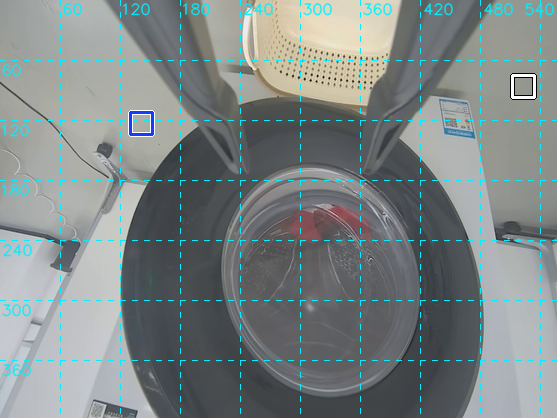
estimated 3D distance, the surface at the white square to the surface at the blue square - 105.3 centimeters.
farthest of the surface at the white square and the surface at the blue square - The surface at the blue square.
